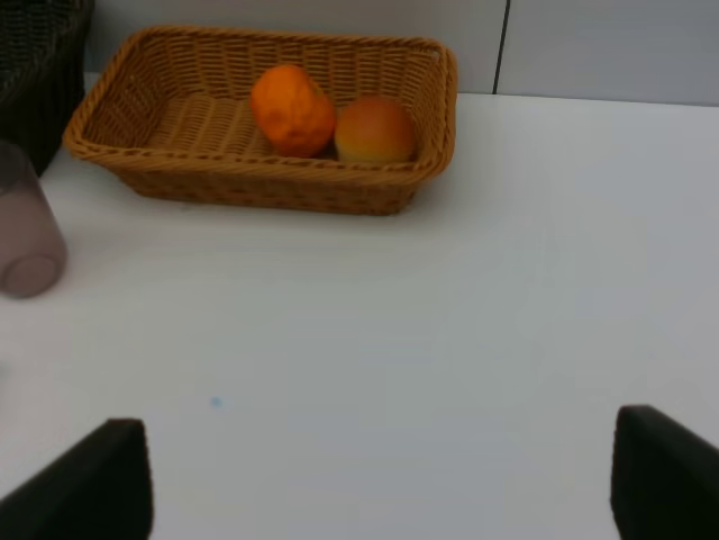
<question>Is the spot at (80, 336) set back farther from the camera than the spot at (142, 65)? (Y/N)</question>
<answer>N.</answer>
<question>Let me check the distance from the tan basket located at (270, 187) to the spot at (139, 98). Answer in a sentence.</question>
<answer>The tan basket located at (270, 187) and the spot at (139, 98) are 0.176 metres apart.</answer>
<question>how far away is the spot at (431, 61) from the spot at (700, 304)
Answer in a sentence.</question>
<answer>A string stretched from the spot at (700, 304) to the spot at (431, 61) would measure 0.295 metres.</answer>
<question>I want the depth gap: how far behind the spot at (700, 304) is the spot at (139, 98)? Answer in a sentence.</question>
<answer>Subtracting the depth of the spot at (700, 304) from that of the spot at (139, 98) gives 0.124 metres.</answer>
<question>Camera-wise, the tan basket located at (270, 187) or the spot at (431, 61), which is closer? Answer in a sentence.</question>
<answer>In the comparison between the tan basket located at (270, 187) and the spot at (431, 61), the closer to the camera is the tan basket located at (270, 187).</answer>
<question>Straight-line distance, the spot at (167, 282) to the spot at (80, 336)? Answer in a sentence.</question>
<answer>distance from the spot at (167, 282) to the spot at (80, 336) is roughly 0.070 metres</answer>
